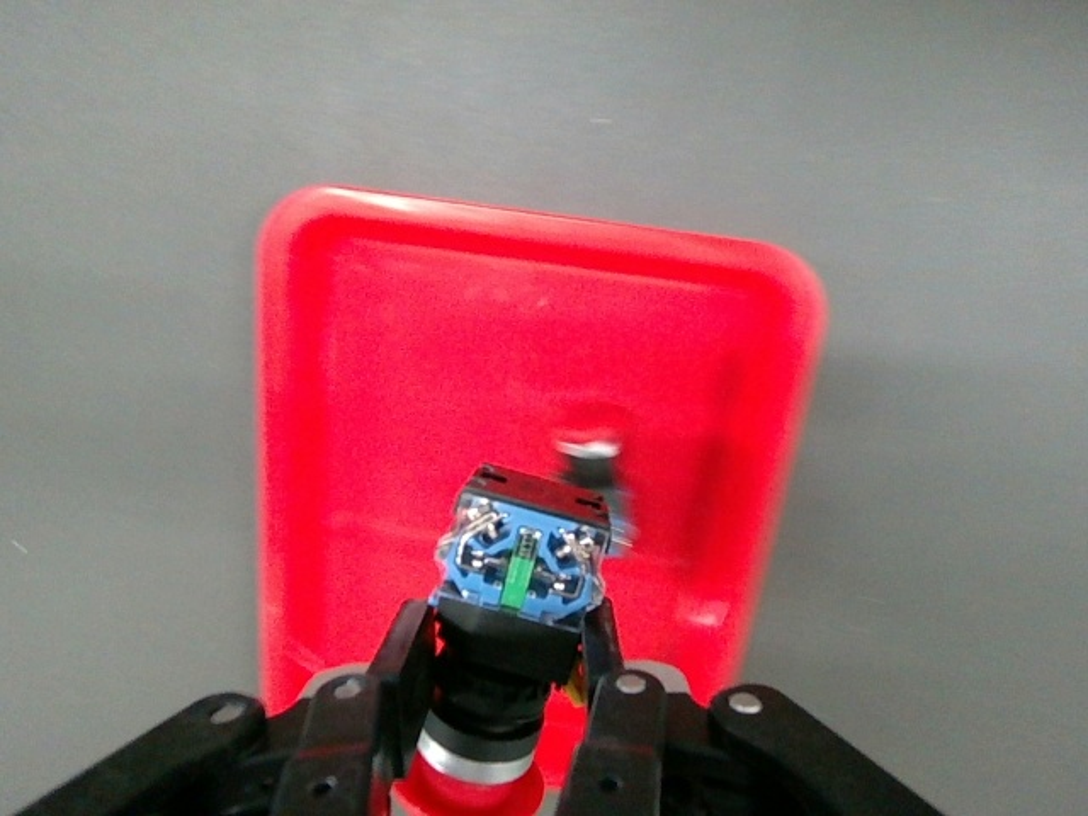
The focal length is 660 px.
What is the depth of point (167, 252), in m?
0.34
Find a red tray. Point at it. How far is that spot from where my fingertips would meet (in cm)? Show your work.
Where the fingertips would meet: pixel (507, 664), depth ≈ 16.4 cm
Red tray: pixel (436, 332), depth ≈ 34.1 cm
Forward = object depth − fingertip depth = 34.1 − 16.4 = 17.7 cm
Right of the fingertips ≈ -4.8 cm
Down from the fingertips ≈ -10.5 cm
Total distance = √(forward² + right² + down²) = √(17.7² + (-4.8)² + (-10.5)²) = 21.1 cm
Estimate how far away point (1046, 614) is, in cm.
38.1
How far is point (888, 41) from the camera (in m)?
0.29
